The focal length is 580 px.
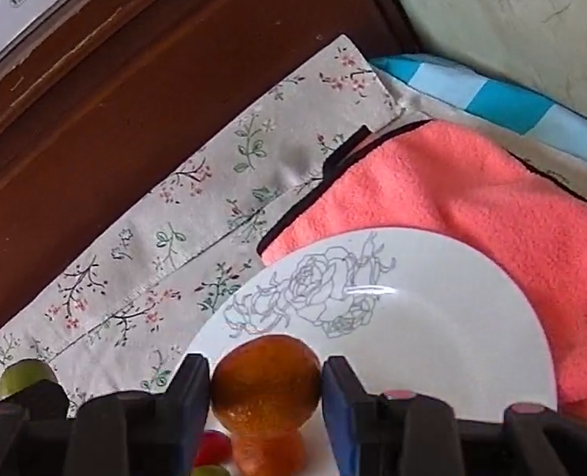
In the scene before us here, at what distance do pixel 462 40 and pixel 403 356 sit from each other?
0.826 feet

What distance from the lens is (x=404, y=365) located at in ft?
0.82

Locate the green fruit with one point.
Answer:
(26, 377)

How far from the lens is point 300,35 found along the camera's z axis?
0.42m

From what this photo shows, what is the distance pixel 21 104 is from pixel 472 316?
0.31 m

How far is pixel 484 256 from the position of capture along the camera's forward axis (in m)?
0.25

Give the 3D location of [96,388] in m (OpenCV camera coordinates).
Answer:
(-0.129, 0.100, 0.366)

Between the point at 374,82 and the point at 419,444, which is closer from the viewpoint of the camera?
the point at 419,444

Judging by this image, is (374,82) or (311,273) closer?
(311,273)

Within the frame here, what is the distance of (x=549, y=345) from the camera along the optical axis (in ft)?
0.69

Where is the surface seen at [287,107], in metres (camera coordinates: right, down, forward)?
(-0.004, -0.094, 0.418)

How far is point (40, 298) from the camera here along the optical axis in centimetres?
42.0

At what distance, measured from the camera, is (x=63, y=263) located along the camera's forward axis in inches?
17.62

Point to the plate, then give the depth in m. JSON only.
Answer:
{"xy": [429, 324], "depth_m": 0.253}

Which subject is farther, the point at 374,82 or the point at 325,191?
the point at 374,82

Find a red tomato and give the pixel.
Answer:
[213, 447]

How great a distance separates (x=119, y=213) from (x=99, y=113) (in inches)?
3.31

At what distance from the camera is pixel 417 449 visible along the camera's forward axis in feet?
0.27

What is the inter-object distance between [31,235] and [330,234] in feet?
0.81

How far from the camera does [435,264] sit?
0.859 feet
